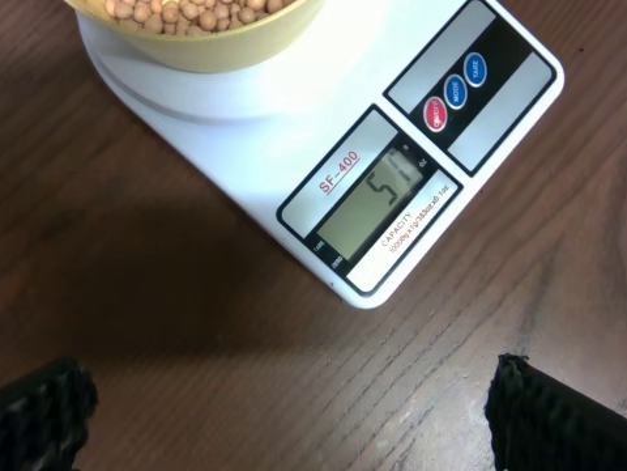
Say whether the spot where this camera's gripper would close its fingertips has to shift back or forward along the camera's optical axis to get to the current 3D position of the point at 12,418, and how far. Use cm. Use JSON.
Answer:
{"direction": "back", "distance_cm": 2.5}

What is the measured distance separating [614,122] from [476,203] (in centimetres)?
8.1

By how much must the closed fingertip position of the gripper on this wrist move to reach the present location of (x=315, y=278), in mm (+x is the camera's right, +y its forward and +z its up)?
(6, 93, 15)

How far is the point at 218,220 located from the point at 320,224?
0.155ft

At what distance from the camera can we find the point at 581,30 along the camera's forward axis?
0.704ft

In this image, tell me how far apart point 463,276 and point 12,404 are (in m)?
0.171

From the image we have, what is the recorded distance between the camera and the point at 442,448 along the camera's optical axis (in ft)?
0.596

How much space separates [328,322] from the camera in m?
0.186

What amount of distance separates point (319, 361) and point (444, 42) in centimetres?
15.3

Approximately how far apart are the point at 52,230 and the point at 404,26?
0.598ft

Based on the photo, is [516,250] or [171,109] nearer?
[171,109]

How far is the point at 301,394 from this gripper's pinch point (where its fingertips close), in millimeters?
93

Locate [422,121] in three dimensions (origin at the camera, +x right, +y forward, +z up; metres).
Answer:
(0.048, 0.190, 0.051)

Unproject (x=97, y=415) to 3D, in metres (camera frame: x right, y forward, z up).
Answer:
(-0.092, 0.176, -0.077)

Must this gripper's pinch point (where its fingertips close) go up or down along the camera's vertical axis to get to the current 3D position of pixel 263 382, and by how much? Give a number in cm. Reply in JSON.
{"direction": "down", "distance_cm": 2.9}

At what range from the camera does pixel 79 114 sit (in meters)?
0.194

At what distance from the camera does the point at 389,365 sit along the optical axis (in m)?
0.185

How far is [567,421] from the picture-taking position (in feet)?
0.248

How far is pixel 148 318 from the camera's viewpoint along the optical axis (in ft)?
0.596

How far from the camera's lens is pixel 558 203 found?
0.201m

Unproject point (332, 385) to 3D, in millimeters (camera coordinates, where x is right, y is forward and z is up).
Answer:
(8, 183, -64)

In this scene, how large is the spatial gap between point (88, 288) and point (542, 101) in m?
0.223

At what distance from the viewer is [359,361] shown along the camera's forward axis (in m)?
0.185

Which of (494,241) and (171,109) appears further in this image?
(494,241)
